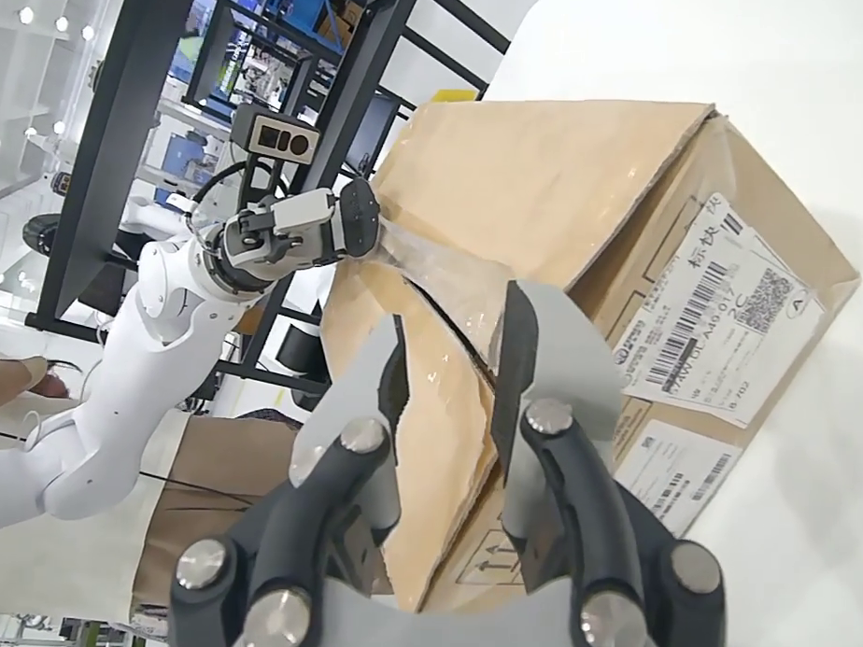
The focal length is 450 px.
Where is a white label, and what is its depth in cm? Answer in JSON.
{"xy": [727, 319], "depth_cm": 19.6}
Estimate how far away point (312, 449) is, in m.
0.084
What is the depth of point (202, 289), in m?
0.411
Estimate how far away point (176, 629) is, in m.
0.062
